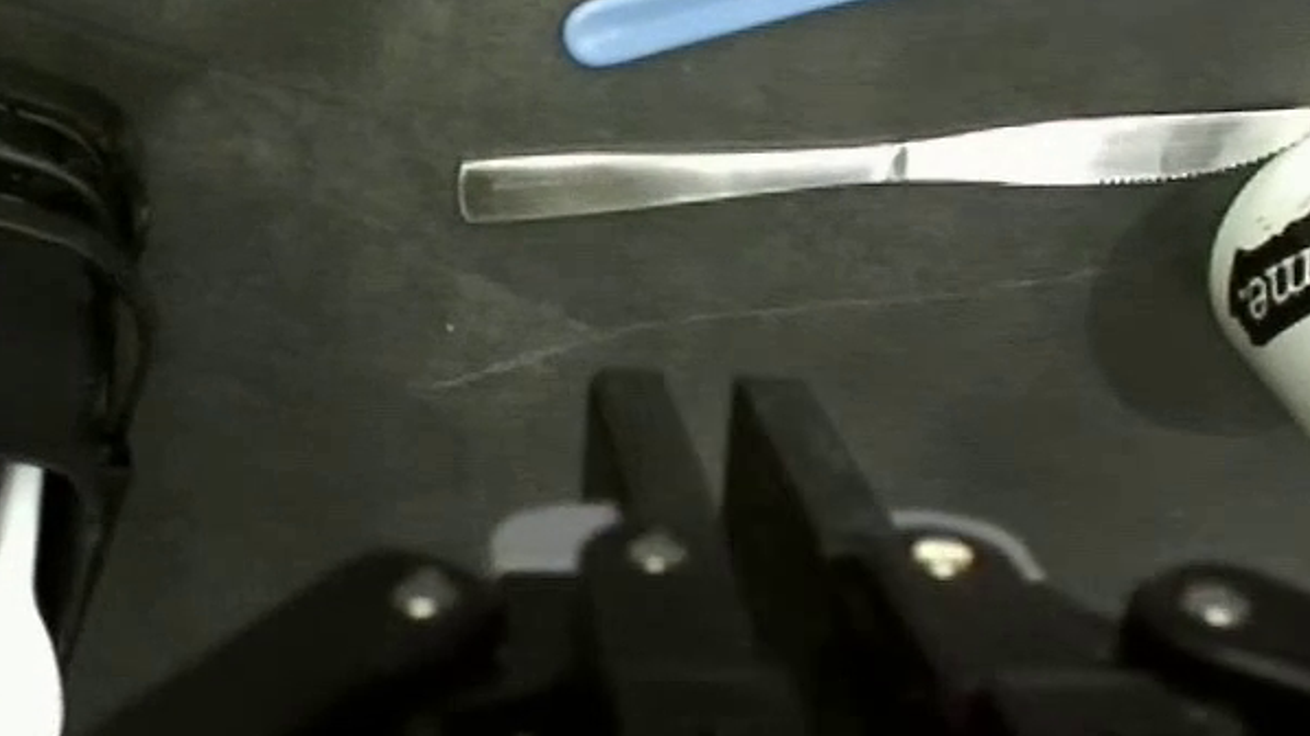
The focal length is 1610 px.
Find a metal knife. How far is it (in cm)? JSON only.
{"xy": [1085, 152], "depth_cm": 41.8}
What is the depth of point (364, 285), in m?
0.440
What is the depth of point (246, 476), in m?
0.472
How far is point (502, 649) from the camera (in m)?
0.121
